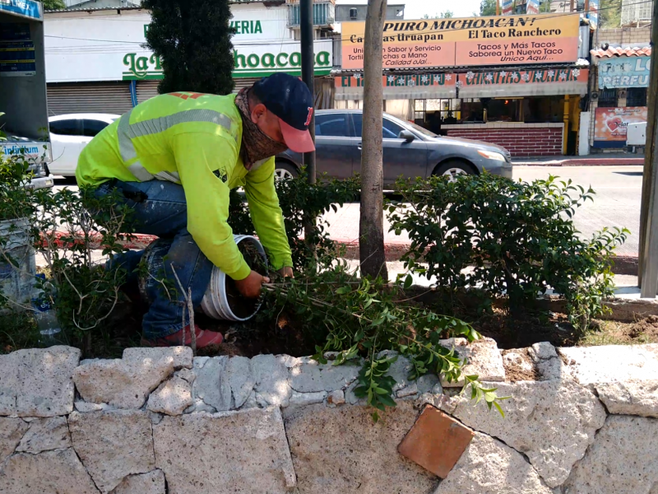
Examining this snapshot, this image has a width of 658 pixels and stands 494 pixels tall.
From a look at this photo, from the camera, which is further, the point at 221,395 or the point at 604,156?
the point at 604,156

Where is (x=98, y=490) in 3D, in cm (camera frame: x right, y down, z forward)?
(-91, 95, 243)

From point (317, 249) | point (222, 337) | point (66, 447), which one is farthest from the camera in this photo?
point (317, 249)

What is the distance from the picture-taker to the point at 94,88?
70.1ft

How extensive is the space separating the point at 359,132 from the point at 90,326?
28.3 feet

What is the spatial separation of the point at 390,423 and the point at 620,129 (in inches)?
816

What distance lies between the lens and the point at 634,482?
8.14 ft

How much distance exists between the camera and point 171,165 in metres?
2.92

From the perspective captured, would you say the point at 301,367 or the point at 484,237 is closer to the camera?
the point at 301,367

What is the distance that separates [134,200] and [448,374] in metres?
1.69

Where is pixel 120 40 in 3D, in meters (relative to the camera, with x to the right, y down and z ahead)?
(-6.92, -6.84, 20.52)

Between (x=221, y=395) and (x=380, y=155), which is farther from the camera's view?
(x=380, y=155)

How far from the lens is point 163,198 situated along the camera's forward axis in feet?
9.72

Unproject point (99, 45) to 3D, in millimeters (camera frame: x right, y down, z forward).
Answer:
(-7692, -6729, 20688)

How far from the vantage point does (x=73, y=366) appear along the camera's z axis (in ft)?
8.05

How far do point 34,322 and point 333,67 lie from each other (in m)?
18.1

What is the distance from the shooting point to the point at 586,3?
20.4 meters

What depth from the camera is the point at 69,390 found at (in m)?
2.41

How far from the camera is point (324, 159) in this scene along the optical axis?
10.7m

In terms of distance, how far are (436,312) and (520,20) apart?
59.0 ft

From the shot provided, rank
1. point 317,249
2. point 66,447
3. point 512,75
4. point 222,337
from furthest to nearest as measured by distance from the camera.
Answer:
1. point 512,75
2. point 317,249
3. point 222,337
4. point 66,447

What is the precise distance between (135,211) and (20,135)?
360 cm

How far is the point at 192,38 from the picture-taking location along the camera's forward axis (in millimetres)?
3891
